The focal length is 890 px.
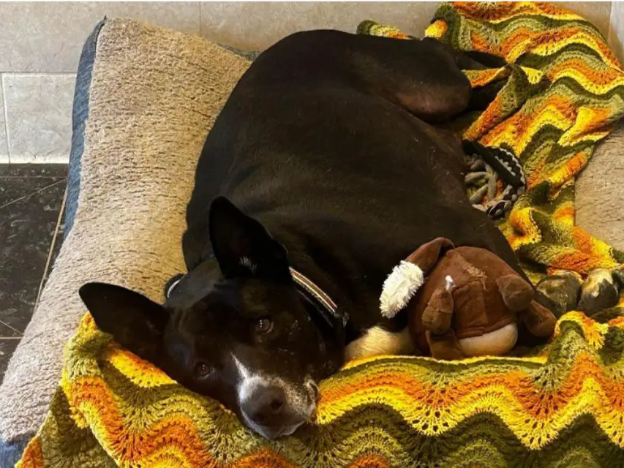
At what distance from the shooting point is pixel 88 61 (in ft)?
8.81

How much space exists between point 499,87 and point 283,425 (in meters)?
1.50

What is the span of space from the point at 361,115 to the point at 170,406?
944 millimetres

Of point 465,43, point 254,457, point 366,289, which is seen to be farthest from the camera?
point 465,43

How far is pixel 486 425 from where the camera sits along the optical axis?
1425mm

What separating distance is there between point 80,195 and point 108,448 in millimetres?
997

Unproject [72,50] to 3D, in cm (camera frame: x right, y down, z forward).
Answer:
(-81, -62, 301)

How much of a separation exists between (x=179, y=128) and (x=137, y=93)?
182 mm

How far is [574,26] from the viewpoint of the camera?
2650mm

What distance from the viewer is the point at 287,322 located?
1.50m

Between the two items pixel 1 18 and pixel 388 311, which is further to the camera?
pixel 1 18

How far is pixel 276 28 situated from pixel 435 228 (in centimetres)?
142

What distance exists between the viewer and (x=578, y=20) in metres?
2.69

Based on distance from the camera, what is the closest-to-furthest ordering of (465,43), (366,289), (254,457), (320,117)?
(254,457) → (366,289) → (320,117) → (465,43)

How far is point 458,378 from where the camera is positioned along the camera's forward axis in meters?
1.47

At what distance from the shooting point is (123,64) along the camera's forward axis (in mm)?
2647

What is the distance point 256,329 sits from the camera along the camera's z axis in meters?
1.47

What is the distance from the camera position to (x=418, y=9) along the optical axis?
2926mm

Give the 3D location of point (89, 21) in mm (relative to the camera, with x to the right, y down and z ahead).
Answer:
(-745, -712, 2971)

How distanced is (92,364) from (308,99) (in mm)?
928

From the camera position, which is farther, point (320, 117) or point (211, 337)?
point (320, 117)

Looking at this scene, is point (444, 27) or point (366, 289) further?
point (444, 27)

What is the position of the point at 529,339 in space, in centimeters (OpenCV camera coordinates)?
(39, 19, 161)
